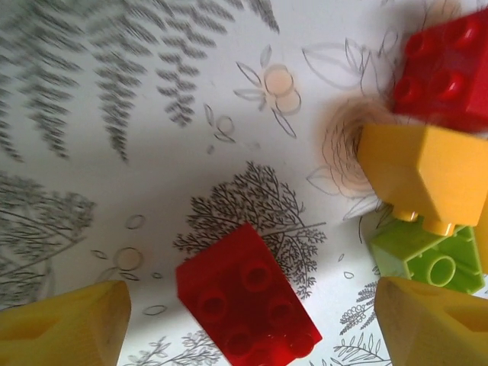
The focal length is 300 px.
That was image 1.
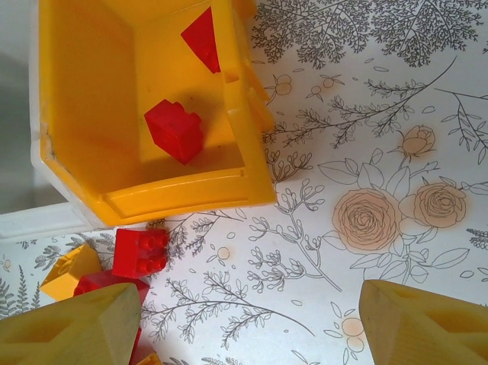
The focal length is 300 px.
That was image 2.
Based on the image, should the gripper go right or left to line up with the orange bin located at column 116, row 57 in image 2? left
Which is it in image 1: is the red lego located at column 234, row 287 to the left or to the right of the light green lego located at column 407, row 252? left
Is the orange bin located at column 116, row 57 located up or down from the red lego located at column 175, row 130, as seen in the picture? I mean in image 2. up
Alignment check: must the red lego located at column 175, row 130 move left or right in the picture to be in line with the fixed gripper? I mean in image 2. right
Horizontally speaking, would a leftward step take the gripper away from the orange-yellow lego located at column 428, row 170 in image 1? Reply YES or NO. YES
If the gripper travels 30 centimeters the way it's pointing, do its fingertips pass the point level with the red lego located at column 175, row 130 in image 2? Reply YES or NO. YES
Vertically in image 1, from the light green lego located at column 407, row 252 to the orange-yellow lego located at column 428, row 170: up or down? up
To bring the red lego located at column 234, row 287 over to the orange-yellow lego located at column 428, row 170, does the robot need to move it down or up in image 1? up
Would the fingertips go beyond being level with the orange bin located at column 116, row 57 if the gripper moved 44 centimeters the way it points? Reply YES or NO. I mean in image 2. YES
